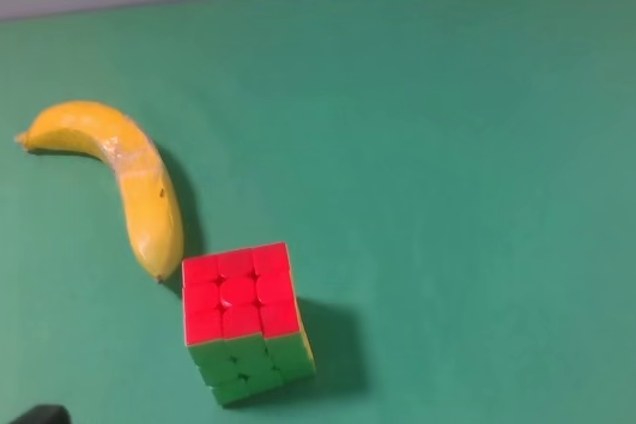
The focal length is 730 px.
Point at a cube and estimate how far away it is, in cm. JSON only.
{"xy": [247, 343], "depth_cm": 37.0}
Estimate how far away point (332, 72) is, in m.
0.59
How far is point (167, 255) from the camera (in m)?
0.45
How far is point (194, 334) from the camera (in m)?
0.37
